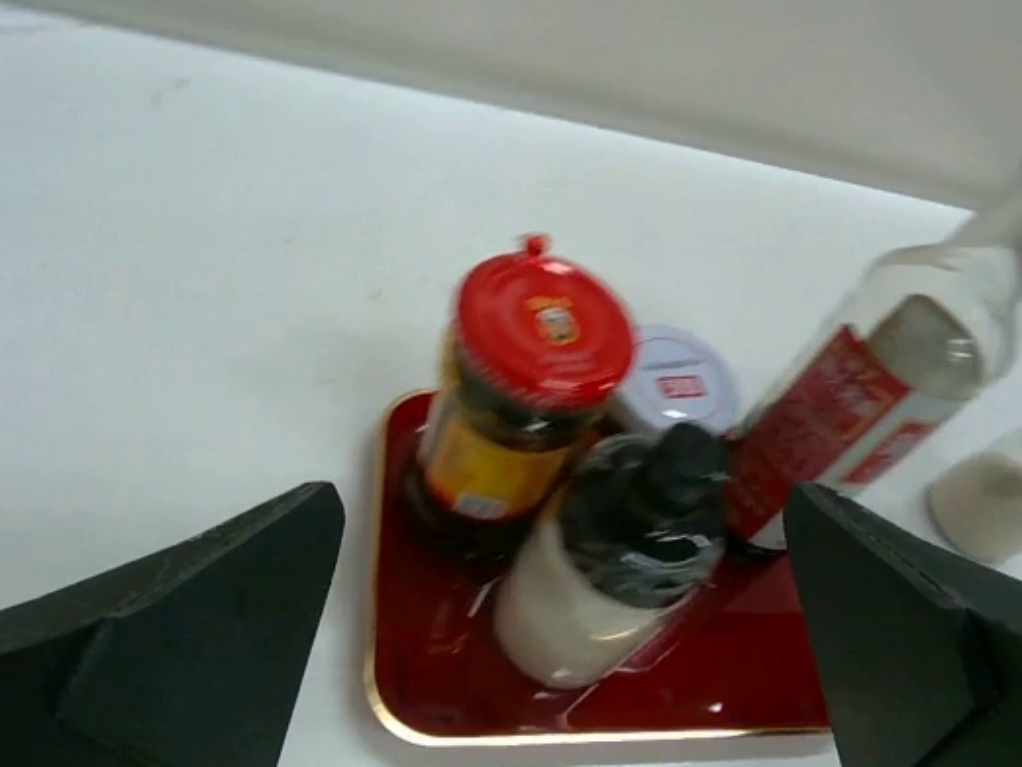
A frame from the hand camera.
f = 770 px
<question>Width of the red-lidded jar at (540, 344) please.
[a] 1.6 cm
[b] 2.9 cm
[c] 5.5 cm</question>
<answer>c</answer>
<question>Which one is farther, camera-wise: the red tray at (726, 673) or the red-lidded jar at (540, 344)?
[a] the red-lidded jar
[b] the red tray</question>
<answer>b</answer>
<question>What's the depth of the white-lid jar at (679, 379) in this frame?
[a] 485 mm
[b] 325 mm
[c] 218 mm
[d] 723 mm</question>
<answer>b</answer>
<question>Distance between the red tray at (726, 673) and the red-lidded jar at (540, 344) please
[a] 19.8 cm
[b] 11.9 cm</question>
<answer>a</answer>
